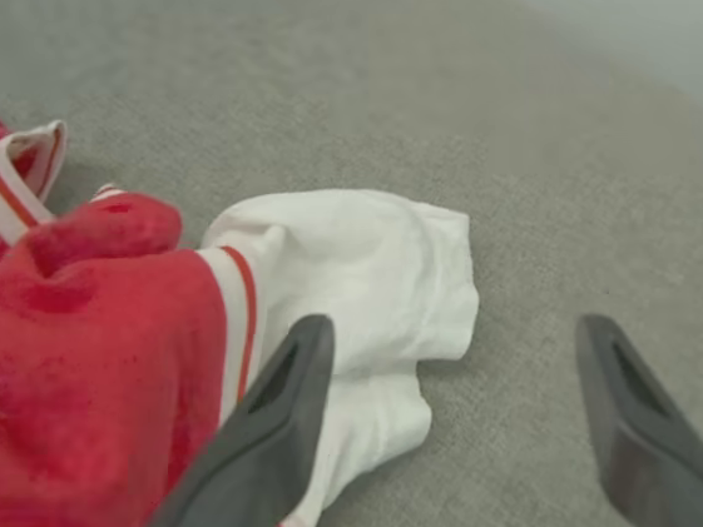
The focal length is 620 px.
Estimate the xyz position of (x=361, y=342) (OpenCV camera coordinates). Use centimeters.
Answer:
(0.3, 2.4, 18.5)

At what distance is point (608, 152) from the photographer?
0.276 metres

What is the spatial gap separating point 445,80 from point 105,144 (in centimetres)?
15.1

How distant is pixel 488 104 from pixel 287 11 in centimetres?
11.1

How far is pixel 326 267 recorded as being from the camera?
19.8cm

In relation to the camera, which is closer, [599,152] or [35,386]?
[35,386]

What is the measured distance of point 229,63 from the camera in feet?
0.945

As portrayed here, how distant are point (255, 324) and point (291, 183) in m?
0.088

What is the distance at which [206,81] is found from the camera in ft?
0.916

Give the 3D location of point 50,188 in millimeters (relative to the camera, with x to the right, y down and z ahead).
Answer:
(-103, -26, 231)

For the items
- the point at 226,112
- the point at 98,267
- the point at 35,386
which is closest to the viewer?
the point at 35,386

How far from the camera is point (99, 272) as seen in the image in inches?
6.08

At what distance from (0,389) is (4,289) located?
25mm

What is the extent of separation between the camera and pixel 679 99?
316 mm

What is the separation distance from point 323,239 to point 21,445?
9.9 centimetres

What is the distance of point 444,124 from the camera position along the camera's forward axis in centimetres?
27.5

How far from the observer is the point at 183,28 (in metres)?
0.301

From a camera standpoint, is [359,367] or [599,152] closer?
[359,367]

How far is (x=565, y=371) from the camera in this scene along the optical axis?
0.202 m

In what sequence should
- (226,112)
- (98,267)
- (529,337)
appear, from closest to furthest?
1. (98,267)
2. (529,337)
3. (226,112)

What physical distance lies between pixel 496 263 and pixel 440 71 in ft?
0.389

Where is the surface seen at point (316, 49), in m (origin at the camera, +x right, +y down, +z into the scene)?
(-0.015, -0.101, 0.300)

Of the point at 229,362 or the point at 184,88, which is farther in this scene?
the point at 184,88
